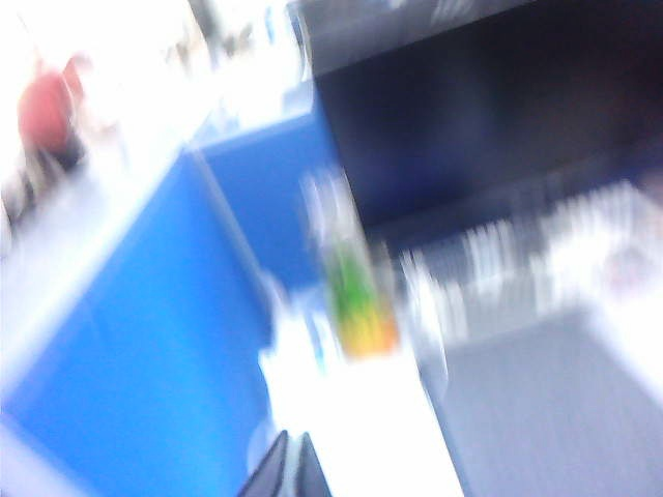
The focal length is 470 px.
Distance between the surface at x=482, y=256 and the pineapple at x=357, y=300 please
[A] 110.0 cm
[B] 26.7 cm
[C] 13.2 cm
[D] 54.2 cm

B

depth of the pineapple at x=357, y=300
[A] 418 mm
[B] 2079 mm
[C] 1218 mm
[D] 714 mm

D

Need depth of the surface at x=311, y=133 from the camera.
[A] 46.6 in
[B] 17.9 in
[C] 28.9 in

C

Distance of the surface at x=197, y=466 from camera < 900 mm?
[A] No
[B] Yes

B

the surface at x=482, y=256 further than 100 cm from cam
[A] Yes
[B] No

B

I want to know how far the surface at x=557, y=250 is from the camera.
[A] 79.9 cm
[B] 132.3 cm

A

